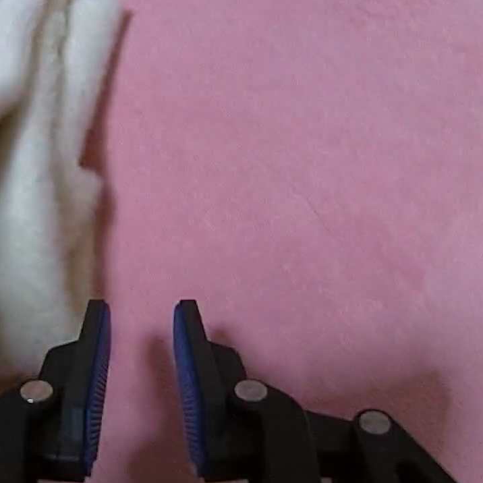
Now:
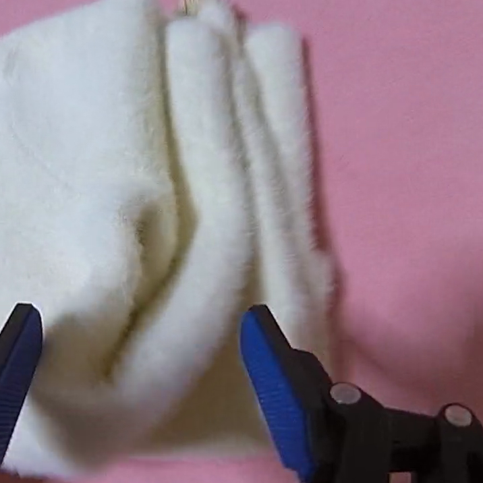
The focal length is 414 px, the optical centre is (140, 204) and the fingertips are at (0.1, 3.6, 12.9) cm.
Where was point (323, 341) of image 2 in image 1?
[81, 253]
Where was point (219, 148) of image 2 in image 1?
[10, 49]
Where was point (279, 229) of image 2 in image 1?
[42, 125]
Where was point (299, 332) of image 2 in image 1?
[43, 221]
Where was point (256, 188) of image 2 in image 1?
[33, 91]
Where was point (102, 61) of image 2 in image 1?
out of view
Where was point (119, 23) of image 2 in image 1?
out of view
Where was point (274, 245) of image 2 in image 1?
[33, 135]
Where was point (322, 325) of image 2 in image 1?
[76, 233]
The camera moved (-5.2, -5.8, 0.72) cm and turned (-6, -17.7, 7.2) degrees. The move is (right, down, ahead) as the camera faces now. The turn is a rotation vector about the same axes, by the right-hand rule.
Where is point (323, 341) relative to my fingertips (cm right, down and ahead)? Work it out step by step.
Same point in image 1: (81, 253)
Lens distortion: too large to triangulate
Depth by eye ~ 16.6 cm
Right of the camera ~ 8.2 cm
Down from the camera ~ 6.2 cm
Offset = (right, down, depth) - fingertips = (8.2, 6.2, 16.6) - (0.1, 3.6, 12.9) = (8.1, 2.6, 3.7) cm
Between the fingers? no
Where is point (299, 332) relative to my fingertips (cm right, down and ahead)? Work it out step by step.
Same point in image 1: (43, 221)
Lens distortion: large, but it has little effect on this depth
With the camera's turn undone = (43, 221) rotated by (6, 17.7, -7.2) degrees = (173, 181)
Disparity in y = 181 - 332 = -151 px
Pixels from centre = 181 - 204 = -23 px
Depth = (focal length * move down - pixels from centre * move ahead) / disparity = (414 * (-5.8) - (-23) * 0.72) / (-151) = (-2401.2 - (-16.56)) / (-151) = -2384.64 / (-151) = 15.8 cm
Right of the camera ~ 6.7 cm
Down from the camera ~ 5.3 cm
Offset = (right, down, depth) - fingertips = (6.7, 5.3, 15.8) - (0.1, 3.6, 12.9) = (6.6, 1.7, 2.9) cm
Between the fingers? no
